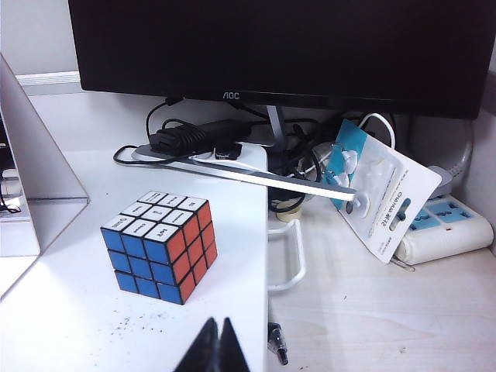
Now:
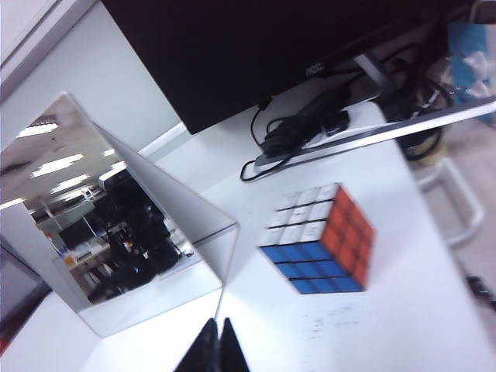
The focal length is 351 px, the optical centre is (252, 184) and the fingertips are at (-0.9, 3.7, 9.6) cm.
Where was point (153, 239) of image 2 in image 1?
out of view
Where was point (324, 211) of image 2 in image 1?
[181, 219]
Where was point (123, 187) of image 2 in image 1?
out of view
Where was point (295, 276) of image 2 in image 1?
[123, 269]
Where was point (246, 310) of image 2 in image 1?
[56, 286]
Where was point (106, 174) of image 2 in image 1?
out of view
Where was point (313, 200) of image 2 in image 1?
[176, 205]
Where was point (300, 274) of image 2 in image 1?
[128, 269]
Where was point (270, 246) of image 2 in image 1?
[113, 231]
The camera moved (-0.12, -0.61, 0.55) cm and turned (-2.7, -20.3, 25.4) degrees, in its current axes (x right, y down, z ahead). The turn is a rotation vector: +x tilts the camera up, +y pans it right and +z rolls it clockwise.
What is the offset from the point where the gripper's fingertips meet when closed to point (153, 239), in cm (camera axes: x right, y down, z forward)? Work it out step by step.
Same point in image 1: out of view, so can't triangulate
Depth by eye ~ 34.4 cm
Right of the camera = (x - centre x) * depth / focal length = (153 - 252) * 34.4 / 351 = -9.7 cm
Down from the camera = (y - centre y) * depth / focal length = (239 - 184) * 34.4 / 351 = 5.4 cm
Offset = (right, down, depth) - fingertips = (-9.7, 5.4, 34.4) - (-0.9, 3.7, 9.6) = (-8.8, 1.7, 24.8) cm
Between the fingers? no
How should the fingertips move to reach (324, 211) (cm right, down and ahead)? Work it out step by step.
Same point in image 1: (181, 219)
Lens distortion: small
Without the rotation = (181, 219) rotated by (2.7, 20.3, -25.4) degrees = (321, 202)
Disparity in y = 202 - 211 = -9 px, too small to triangulate
Depth by eye ~ 24.6 cm
Right of the camera = (x - centre x) * depth / focal length = (324 - 252) * 24.6 / 351 = 5.0 cm
Down from the camera = (y - centre y) * depth / focal length = (211 - 184) * 24.6 / 351 = 1.9 cm
Offset = (right, down, depth) - fingertips = (5.0, 1.9, 24.6) - (-0.9, 3.7, 9.6) = (5.9, -1.8, 15.0) cm
Between the fingers? no
